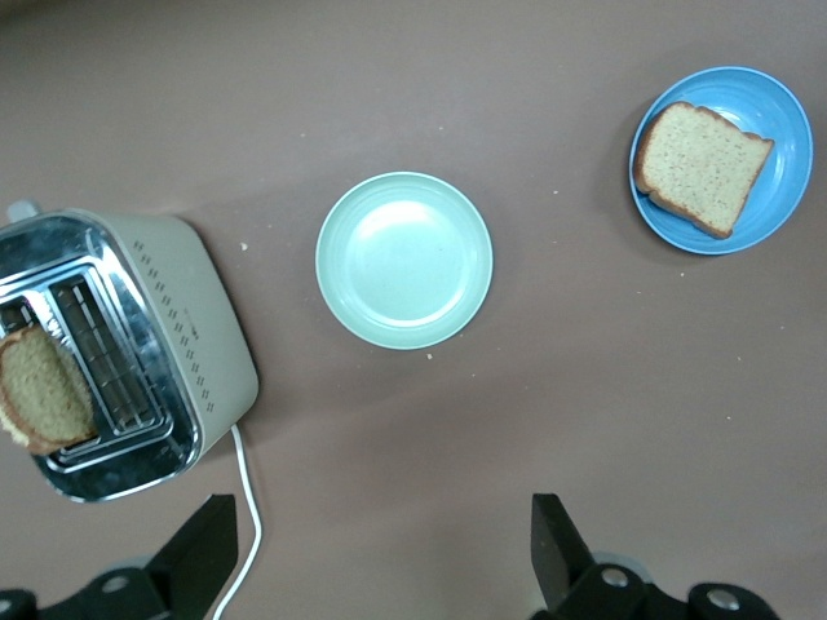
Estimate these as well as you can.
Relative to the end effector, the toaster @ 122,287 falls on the left.
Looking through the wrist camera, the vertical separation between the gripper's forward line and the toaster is 6 centimetres up.
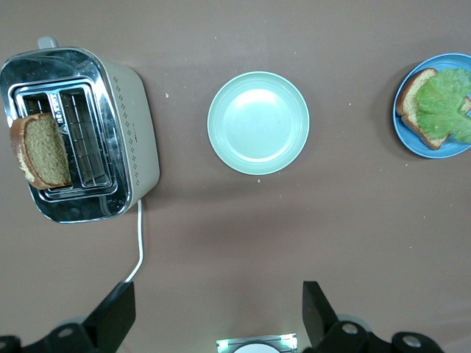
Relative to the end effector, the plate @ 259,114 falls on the right.
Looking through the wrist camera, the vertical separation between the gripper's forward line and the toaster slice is 10 centimetres up.
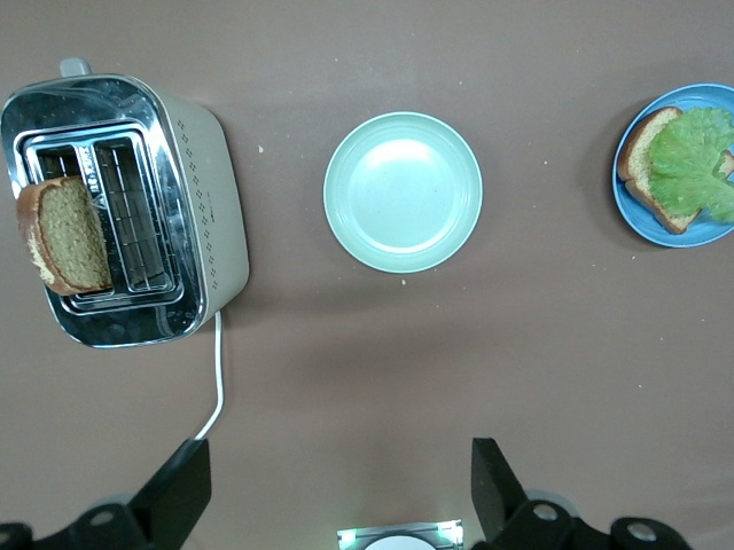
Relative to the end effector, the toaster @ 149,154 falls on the left.
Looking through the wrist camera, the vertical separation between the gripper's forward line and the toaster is 15 centimetres up.
